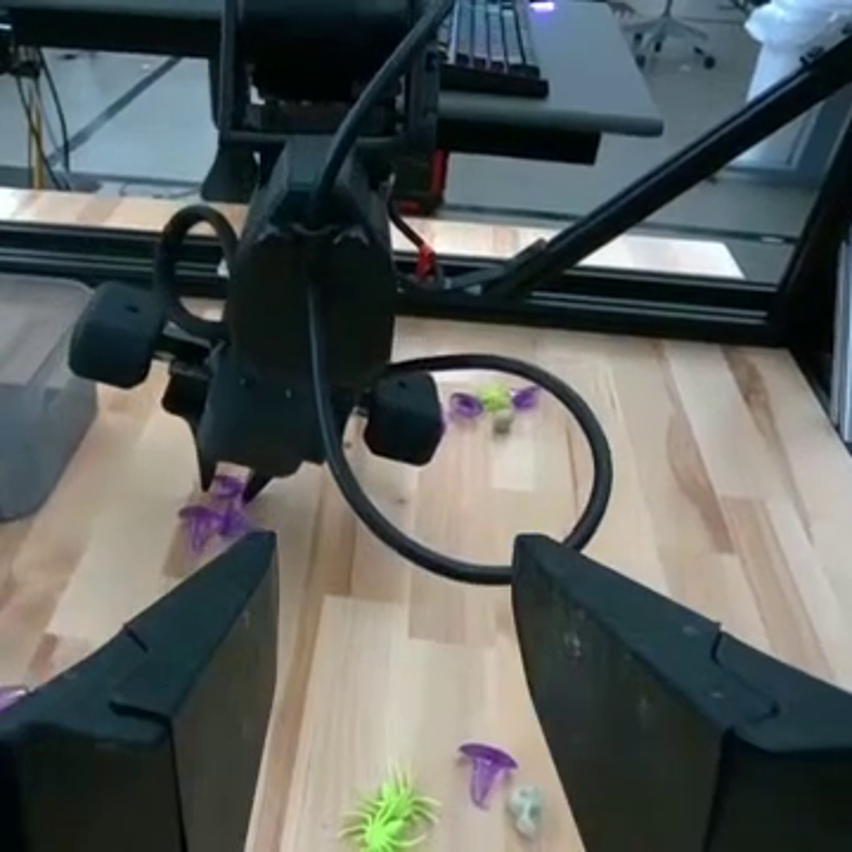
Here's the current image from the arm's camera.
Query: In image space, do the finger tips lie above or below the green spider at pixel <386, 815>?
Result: Above.
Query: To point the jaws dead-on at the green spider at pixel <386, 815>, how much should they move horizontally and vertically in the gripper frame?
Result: 1.2 cm right and 19.1 cm down.
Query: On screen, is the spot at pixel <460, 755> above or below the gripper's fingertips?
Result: Below.
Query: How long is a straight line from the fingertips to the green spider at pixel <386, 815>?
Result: 23.5 cm.
